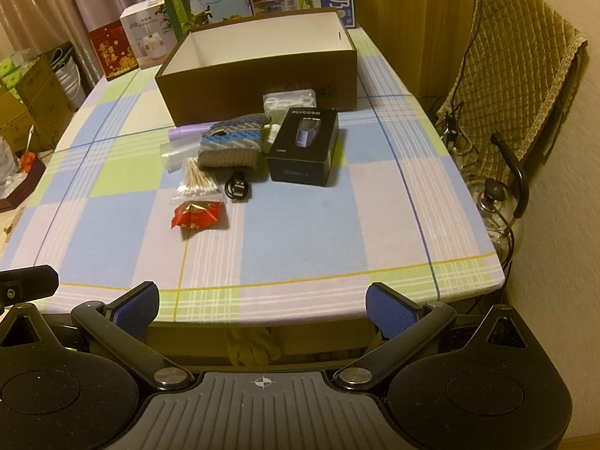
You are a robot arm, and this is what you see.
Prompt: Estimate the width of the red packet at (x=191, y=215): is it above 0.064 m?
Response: no

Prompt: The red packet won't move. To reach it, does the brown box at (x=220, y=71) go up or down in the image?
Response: down

